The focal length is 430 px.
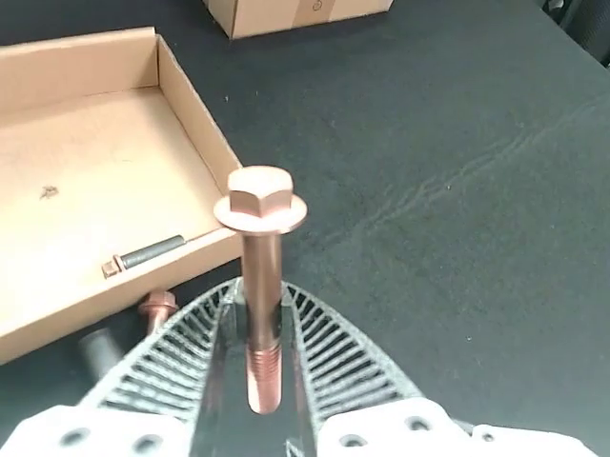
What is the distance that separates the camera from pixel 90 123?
0.904ft

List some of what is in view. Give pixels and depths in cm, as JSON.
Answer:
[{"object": "bolt", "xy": [259, 251], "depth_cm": 10.3}]

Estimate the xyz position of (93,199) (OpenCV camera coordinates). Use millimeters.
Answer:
(-116, -12, 250)

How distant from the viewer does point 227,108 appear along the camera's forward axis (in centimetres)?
32.1

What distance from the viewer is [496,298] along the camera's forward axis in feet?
0.992

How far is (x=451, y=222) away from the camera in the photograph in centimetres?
32.7

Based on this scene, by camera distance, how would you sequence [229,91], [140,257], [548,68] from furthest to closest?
[548,68] > [229,91] > [140,257]

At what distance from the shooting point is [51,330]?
7.73 inches

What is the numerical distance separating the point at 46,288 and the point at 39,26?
203mm

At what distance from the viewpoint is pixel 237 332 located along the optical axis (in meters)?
0.118

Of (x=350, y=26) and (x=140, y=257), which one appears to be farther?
(x=350, y=26)

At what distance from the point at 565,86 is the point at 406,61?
0.205m

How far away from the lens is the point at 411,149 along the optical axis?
35.6cm

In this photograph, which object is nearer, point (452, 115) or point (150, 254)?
point (150, 254)

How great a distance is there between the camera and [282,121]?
0.330 metres

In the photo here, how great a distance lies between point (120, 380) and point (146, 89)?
0.258 m

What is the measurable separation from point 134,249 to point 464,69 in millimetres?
368

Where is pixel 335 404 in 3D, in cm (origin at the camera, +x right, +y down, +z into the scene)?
(0.8, 3.6, 8.4)
